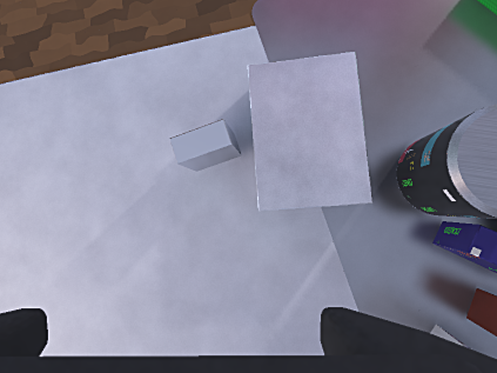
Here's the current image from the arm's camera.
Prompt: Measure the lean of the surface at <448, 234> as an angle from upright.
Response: 0 degrees.

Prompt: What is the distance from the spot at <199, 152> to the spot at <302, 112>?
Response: 9cm.

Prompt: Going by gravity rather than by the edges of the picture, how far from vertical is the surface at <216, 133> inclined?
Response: 90 degrees.

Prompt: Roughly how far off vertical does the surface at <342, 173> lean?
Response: 90 degrees.

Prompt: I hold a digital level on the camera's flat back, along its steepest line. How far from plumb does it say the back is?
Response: 83 degrees.

